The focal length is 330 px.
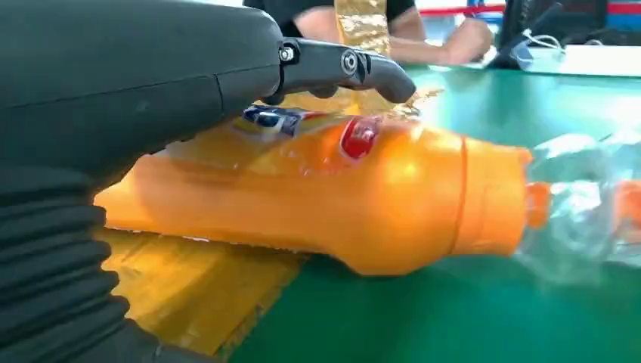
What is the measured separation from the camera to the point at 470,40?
710mm

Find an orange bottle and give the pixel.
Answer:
(340, 197)
